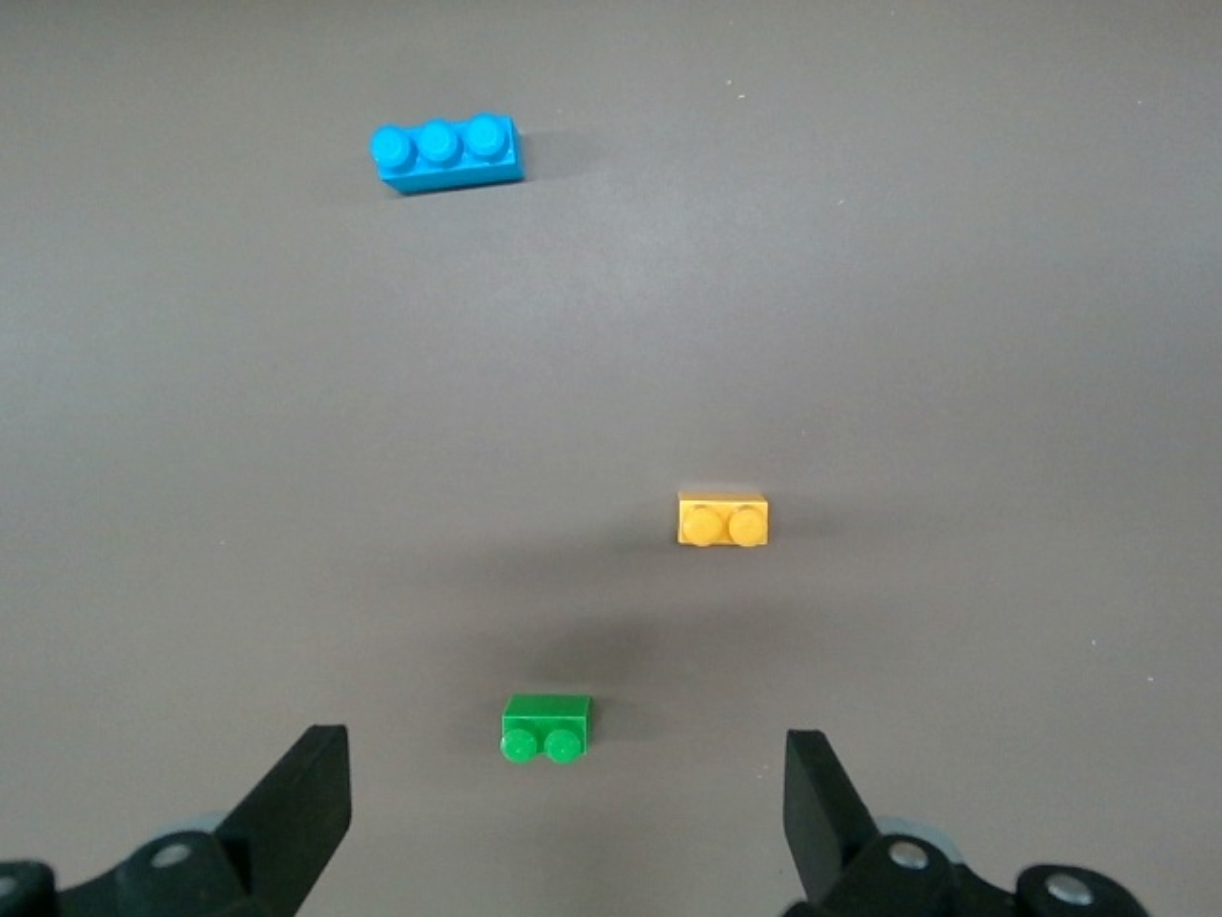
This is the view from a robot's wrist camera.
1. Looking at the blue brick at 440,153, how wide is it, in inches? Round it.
2 inches
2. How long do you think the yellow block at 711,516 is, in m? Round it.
0.06 meters
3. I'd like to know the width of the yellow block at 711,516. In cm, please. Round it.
4 centimeters
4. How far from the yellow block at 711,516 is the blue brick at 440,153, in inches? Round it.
12 inches
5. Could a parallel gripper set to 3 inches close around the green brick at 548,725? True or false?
true
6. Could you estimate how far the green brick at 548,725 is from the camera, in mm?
544 millimeters
